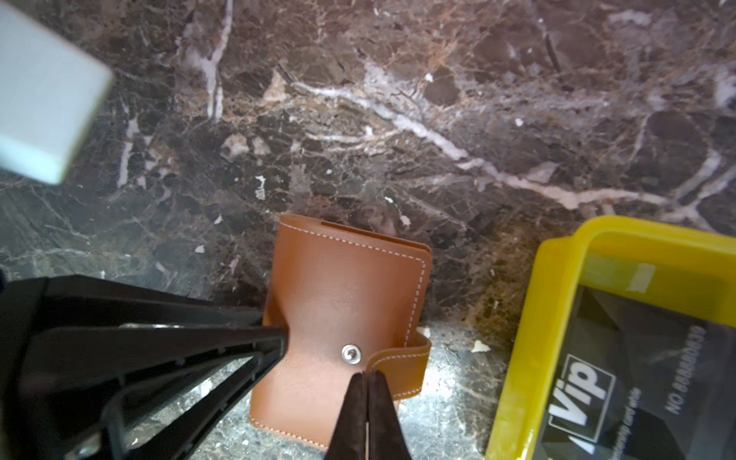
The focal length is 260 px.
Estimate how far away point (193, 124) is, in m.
0.15
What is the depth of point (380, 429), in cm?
6.5
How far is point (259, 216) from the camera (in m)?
0.14
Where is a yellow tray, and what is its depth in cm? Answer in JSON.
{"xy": [611, 265], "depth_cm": 11.5}
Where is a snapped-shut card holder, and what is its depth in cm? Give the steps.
Position in the image: (349, 276)
Opposite edges: (288, 329), (429, 351)
Apparent size = √((429 − 288)² + (351 − 329)²) = 143 px
Real size ≈ 6.6 cm
Depth = focal length × real size / apparent size = 260 × 6.6 / 143 = 12.0 cm
